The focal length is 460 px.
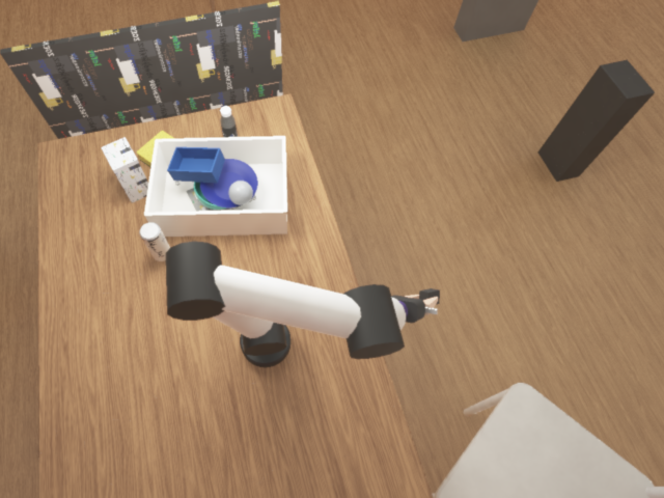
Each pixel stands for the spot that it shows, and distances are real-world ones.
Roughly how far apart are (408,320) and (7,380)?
1.630 meters

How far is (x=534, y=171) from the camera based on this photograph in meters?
2.319

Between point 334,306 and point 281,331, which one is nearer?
point 334,306

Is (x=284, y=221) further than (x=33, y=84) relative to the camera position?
No

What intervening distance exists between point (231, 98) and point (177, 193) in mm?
573

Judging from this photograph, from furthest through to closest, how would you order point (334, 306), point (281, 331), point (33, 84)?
point (33, 84), point (281, 331), point (334, 306)

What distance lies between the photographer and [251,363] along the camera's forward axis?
1151 millimetres

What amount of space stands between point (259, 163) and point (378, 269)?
2.633ft

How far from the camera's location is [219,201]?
4.220 ft

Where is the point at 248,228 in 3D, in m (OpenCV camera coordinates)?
(-0.237, -0.057, 1.295)

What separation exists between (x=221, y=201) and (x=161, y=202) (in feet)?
0.645

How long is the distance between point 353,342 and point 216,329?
517 mm

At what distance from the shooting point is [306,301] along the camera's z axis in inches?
31.09

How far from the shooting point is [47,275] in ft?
4.010

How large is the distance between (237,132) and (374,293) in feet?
2.820

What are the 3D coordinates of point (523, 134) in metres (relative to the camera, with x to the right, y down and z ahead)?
(0.959, -0.577, 2.426)

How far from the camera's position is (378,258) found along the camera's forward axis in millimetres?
2042

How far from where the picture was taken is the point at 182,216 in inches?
47.75

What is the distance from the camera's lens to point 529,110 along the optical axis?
2505 millimetres

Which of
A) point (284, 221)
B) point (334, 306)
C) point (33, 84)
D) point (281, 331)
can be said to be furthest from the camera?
point (33, 84)

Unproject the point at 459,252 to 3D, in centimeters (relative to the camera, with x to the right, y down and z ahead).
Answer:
(55.3, 1.7, 208.4)

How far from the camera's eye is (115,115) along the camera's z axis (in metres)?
1.653
